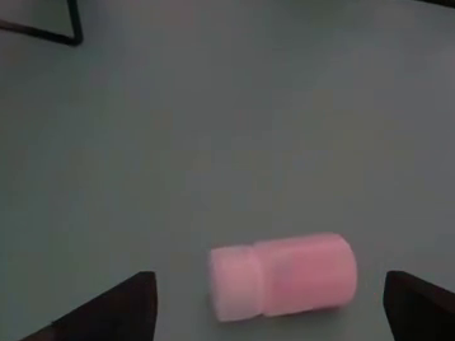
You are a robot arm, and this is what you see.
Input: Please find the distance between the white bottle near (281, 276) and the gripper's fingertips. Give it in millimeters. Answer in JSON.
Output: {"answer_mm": 67}
